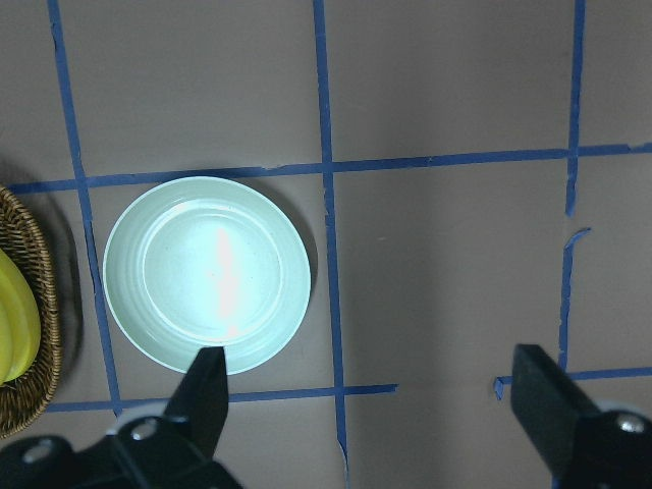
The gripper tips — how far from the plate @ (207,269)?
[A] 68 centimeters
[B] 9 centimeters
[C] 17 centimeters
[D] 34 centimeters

[D] 34 centimeters

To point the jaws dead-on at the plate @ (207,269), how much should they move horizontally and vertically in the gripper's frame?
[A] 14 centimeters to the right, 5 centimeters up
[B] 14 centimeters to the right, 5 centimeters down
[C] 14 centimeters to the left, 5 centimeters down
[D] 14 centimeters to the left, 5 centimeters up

[C] 14 centimeters to the left, 5 centimeters down

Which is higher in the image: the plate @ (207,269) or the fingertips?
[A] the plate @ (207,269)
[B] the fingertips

[A] the plate @ (207,269)

